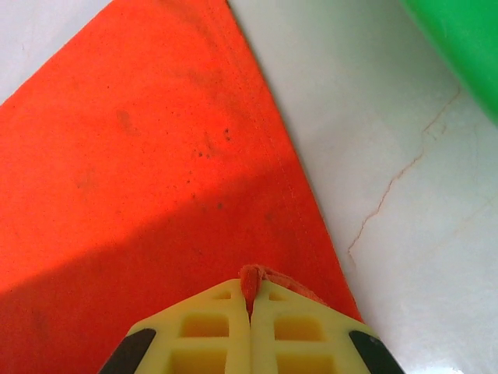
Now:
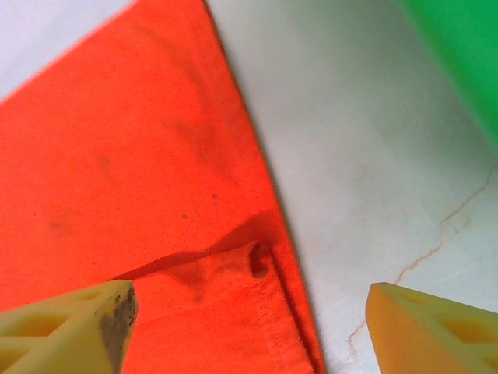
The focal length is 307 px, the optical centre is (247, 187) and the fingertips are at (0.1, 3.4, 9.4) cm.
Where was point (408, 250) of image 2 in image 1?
[395, 162]
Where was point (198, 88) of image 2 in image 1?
[206, 38]
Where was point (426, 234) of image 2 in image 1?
[408, 146]
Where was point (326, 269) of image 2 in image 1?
[327, 186]
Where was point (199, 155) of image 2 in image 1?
[210, 96]
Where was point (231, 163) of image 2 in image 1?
[239, 98]
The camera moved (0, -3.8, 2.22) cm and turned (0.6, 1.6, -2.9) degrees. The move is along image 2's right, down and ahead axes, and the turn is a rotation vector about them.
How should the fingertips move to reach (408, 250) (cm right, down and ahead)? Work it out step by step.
In image 1: (395, 162)
Lens distortion: small
Without the rotation = (395, 162) rotated by (-0.6, -1.6, 2.9) degrees = (385, 173)
Shift in y = 173 − 250 = -77 px
Pixels from centre = 173 − 187 = -14 px
Depth = (focal length × move down − pixels from centre × move ahead) ÷ shift = (307 × (-3.8) − (-14) × 2.22) ÷ (-77) = (-1166.6 − (-31.08)) ÷ (-77) = -1135.52 ÷ (-77) = 14.7 cm
Right of the camera ≈ 7.8 cm
Down from the camera ≈ 3.1 cm
Offset = (right, down, depth) − fingertips = (7.8, 3.1, 14.7) − (0.1, 3.4, 9.4) = (7.7, -0.3, 5.3) cm
Between the fingers? no
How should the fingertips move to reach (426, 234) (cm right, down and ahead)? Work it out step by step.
In image 1: (408, 146)
Lens distortion: small
Without the rotation = (408, 146) rotated by (-0.6, -1.6, 2.9) degrees = (399, 158)
Shift in y = 158 − 234 = -76 px
Pixels from centre = 158 − 187 = -29 px
Depth = (focal length × move down − pixels from centre × move ahead) ÷ shift = (307 × (-3.8) − (-29) × 2.22) ÷ (-76) = (-1166.6 − (-64.38)) ÷ (-76) = -1102.22 ÷ (-76) = 14.5 cm
Right of the camera = (x − centre x) × depth ÷ focal length = (426 − 247) × 14.5 ÷ 307 = 8.5 cm
Down from the camera = (y − centre y) × depth ÷ focal length = (234 − 187) × 14.5 ÷ 307 = 2.2 cm
Offset = (right, down, depth) − fingertips = (8.5, 2.2, 14.5) − (0.1, 3.4, 9.4) = (8.4, -1.2, 5.1) cm
Between the fingers? no
